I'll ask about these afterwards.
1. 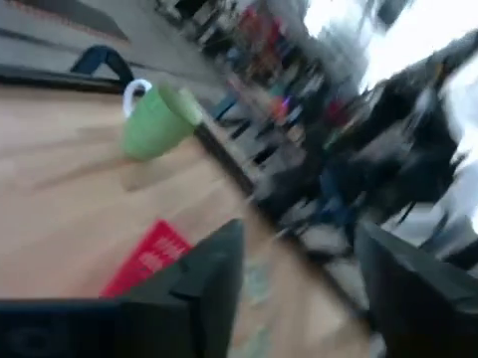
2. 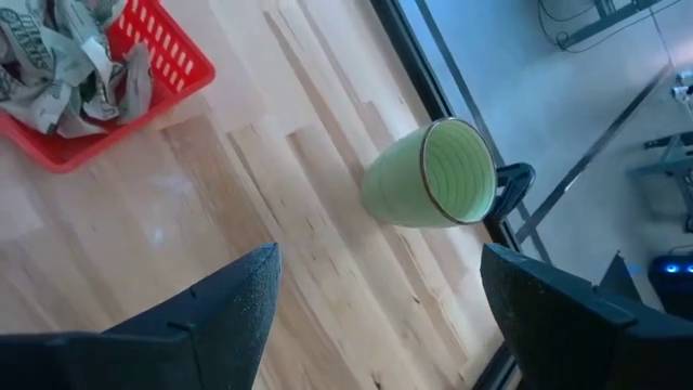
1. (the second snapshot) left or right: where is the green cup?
right
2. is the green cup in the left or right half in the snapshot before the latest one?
left
